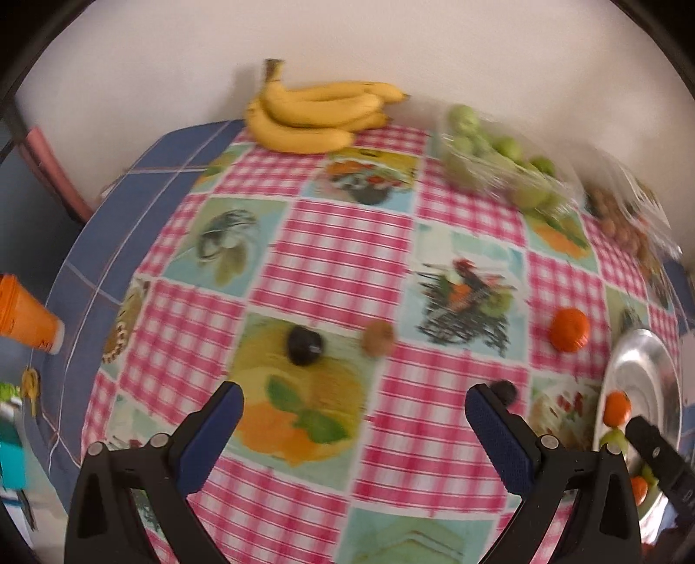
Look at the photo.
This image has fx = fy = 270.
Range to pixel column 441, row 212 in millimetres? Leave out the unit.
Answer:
249
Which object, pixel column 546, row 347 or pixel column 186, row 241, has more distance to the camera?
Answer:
pixel column 186, row 241
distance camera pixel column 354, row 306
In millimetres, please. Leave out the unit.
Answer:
212
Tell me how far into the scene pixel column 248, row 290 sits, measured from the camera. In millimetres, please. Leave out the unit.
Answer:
221
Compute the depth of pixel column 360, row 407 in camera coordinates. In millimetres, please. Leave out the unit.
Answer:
180
